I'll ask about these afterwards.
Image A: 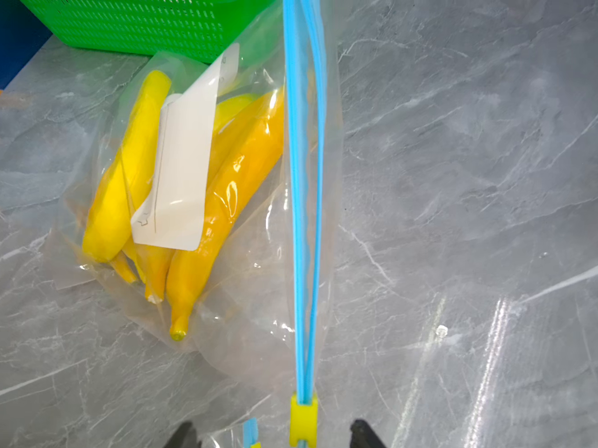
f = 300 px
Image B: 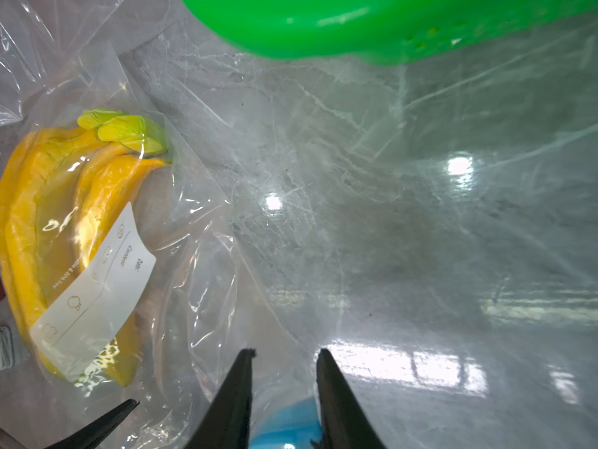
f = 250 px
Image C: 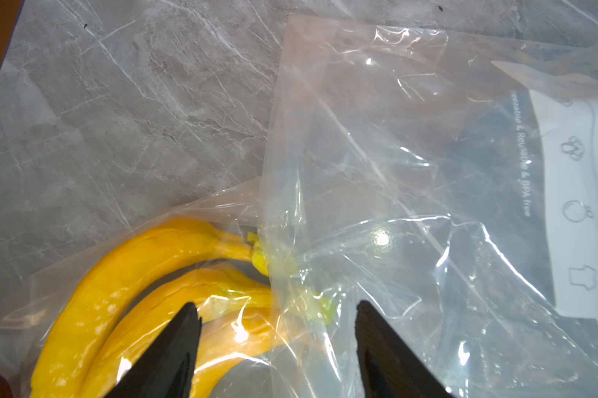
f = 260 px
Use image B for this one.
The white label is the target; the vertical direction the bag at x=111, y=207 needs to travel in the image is down.
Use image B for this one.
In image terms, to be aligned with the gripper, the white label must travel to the right.
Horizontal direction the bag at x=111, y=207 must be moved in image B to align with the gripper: right.
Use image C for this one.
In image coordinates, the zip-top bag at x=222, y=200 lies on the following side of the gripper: left.
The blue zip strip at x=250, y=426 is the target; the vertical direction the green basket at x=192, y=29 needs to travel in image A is down.
